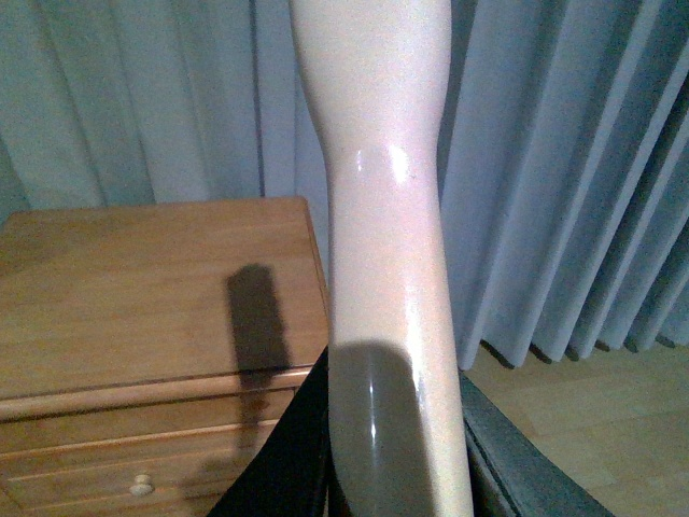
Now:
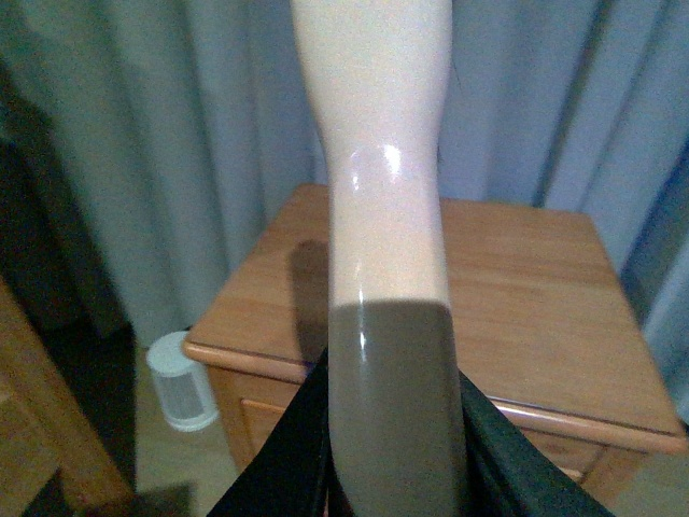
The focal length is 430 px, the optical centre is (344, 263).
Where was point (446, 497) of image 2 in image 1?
on the gripper
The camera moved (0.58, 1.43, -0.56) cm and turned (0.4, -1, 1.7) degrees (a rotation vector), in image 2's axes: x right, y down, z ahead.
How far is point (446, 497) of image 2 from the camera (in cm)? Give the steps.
Match in image 1: it moves with the camera, so can't triangulate
Estimated depth ~ 6.7 cm
